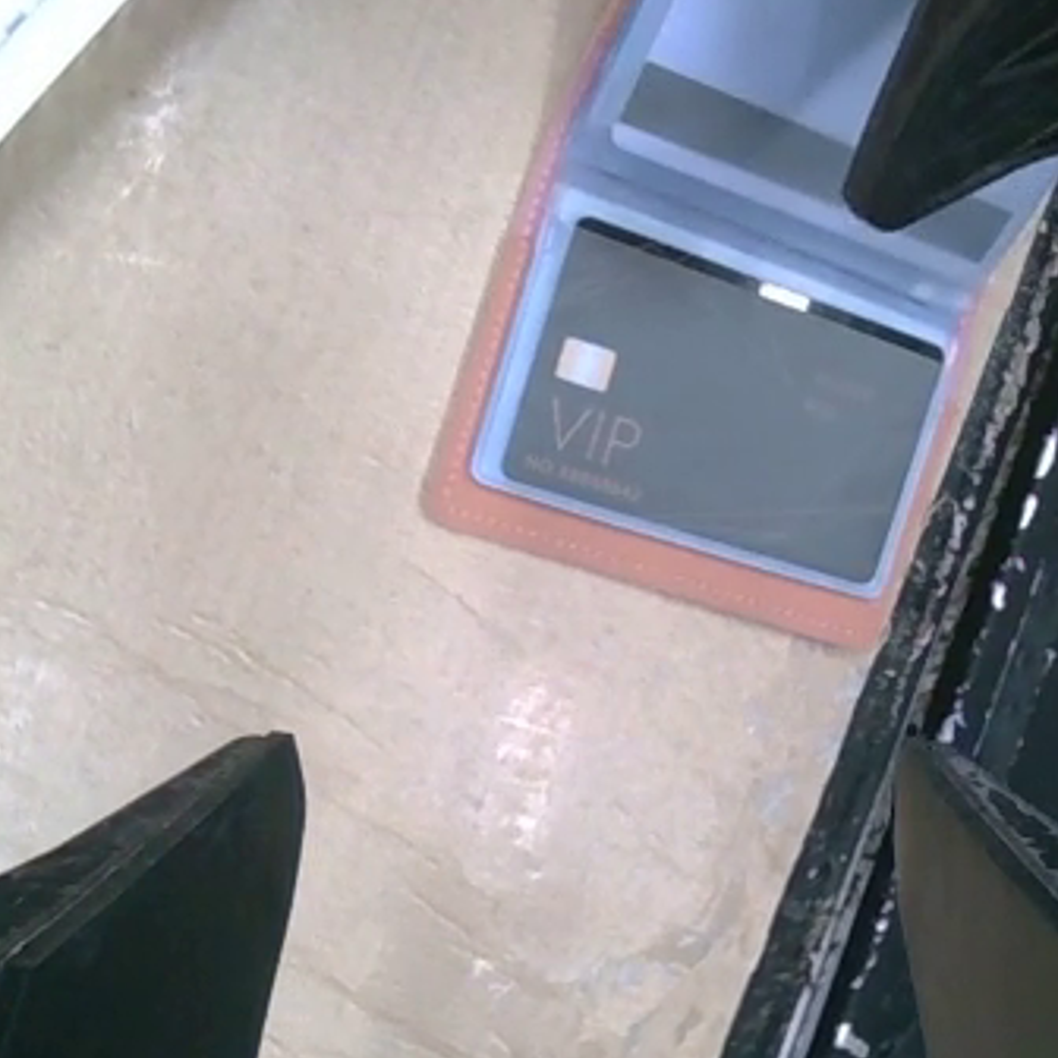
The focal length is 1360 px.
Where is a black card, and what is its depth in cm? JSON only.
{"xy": [722, 417], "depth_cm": 27.6}
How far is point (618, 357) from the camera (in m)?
0.268
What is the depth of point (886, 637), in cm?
31.0
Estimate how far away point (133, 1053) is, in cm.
9.9
